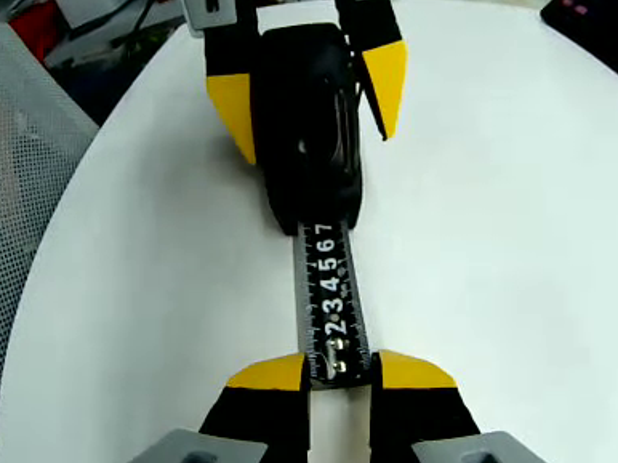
[request] The tape measure is how far from the camera?
(A) 0.12 meters (B) 0.23 meters
[reply] (A)
[request] Could a parallel gripper set to 0.01 meters close around the tape measure?
(A) Yes (B) No
[reply] (B)
